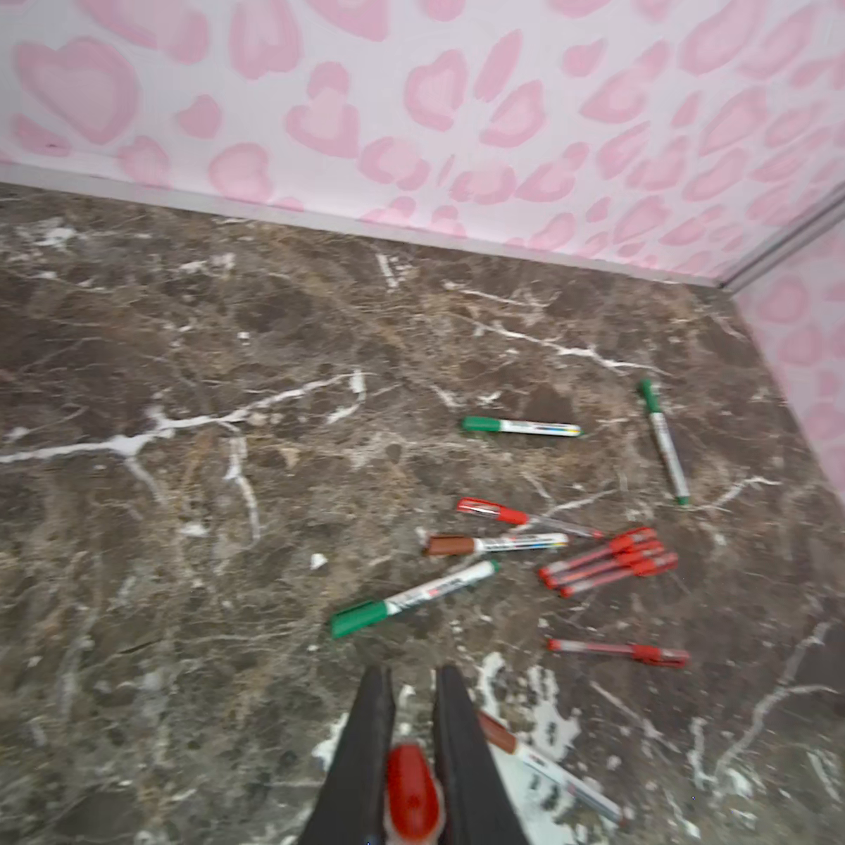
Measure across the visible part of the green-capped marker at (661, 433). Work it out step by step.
Actual span ≈ 14.1 cm
Opposite edges: (644, 379), (685, 504)
Span in pixels = √((685 − 644)² + (504 − 379)²) = 132 px
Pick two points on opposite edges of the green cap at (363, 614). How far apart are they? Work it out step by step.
Actual span ≈ 3.9 cm
Opposite edges: (330, 628), (385, 606)
Span in pixels = √((385 − 330)² + (628 − 606)²) = 59 px
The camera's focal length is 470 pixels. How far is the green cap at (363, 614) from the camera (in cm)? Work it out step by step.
Depth = focal length × actual span ÷ span in pixels = 470 × 3.9 ÷ 59 = 31.1 cm
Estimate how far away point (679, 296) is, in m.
0.696
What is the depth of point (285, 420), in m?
0.361
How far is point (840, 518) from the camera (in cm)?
63.5
